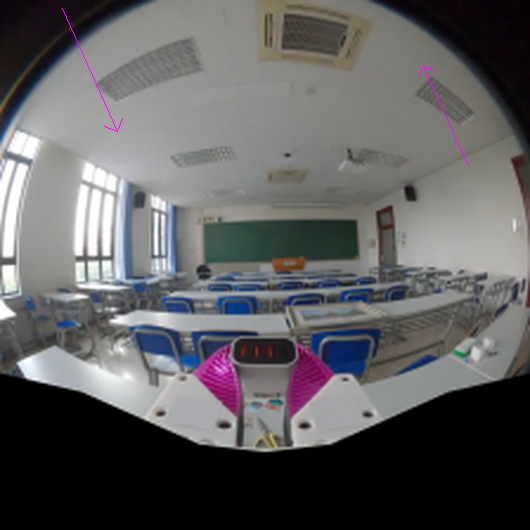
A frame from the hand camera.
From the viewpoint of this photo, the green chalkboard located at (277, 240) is 7.2 metres away.
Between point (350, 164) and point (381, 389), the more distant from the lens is point (350, 164).
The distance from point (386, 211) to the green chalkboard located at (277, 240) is 4.0 metres.
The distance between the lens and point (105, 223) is 3.5 metres.
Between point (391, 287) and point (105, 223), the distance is 5.4 metres.
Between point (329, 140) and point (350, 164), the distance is 0.5 metres.
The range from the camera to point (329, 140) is 2.8 metres.
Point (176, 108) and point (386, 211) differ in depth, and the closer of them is point (176, 108).
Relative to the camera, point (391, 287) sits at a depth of 2.0 metres.
